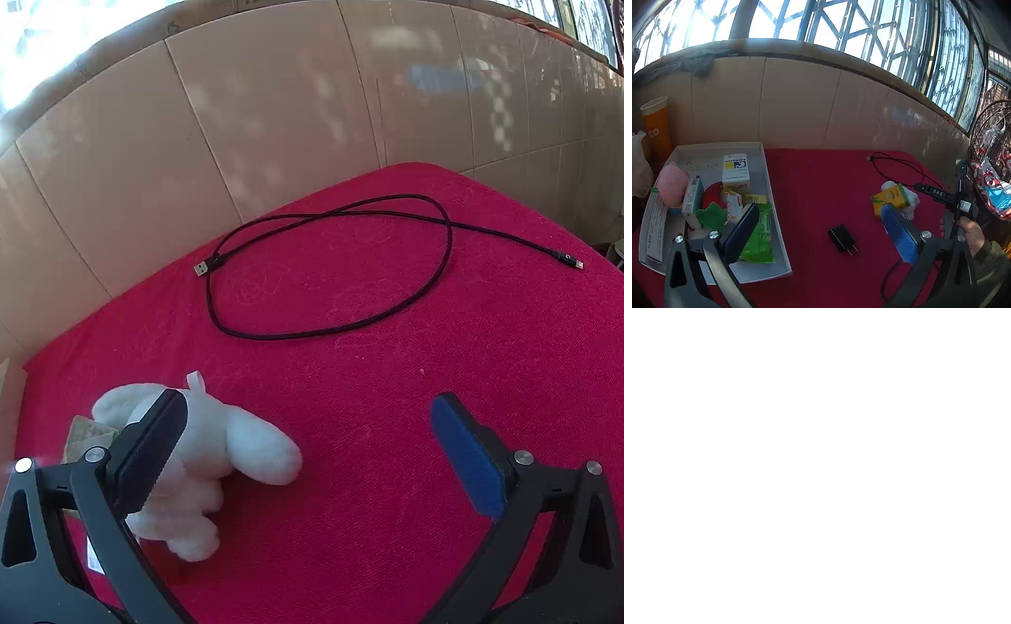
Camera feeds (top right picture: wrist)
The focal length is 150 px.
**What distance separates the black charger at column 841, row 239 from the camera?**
20.5 centimeters.

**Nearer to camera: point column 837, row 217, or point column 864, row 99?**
Point column 837, row 217.

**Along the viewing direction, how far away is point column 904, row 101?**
46.8 centimeters.

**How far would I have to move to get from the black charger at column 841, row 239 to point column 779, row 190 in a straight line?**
15.9 centimeters.

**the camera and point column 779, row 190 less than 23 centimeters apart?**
No.

